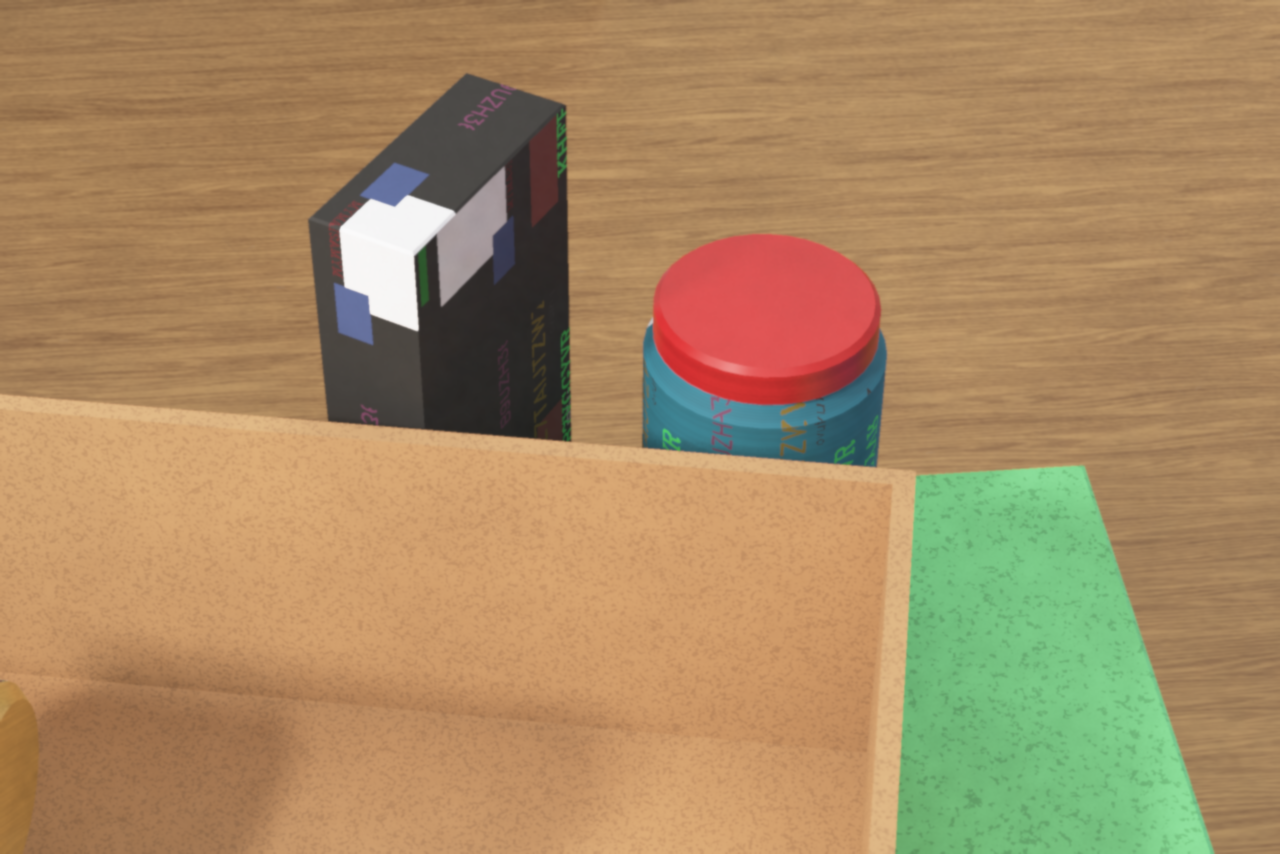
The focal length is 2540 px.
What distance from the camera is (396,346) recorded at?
74.6cm

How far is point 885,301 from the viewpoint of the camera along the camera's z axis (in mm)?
1985

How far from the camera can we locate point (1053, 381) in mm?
1914

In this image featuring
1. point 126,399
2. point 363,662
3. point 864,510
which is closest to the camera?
point 864,510

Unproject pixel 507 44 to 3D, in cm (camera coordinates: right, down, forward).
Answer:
(-11.8, -34.0, 225.8)

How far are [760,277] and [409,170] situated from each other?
4.88 inches

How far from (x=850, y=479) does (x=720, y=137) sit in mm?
1435

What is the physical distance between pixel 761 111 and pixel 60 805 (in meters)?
1.466

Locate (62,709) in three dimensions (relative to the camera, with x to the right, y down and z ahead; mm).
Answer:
(-188, 92, 828)

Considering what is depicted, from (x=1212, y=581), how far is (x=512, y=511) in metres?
1.084

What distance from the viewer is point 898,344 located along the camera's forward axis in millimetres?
1946

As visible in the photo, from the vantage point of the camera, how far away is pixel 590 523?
763 mm

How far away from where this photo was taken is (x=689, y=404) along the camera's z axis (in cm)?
78.9

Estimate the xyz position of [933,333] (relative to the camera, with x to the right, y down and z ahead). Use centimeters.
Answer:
(22.6, -7.2, 195.6)

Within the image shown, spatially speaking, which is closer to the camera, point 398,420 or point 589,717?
point 398,420

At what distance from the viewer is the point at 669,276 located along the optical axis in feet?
2.647

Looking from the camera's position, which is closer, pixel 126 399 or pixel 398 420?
pixel 398 420

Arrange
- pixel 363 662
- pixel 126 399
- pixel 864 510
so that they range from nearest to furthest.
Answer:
pixel 864 510 → pixel 363 662 → pixel 126 399

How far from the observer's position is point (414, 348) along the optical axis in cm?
74.3

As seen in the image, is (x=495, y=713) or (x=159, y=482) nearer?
(x=159, y=482)

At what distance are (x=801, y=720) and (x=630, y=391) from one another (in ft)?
3.612

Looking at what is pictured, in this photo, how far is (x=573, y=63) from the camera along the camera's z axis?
2.235 m

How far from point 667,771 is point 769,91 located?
57.28 inches
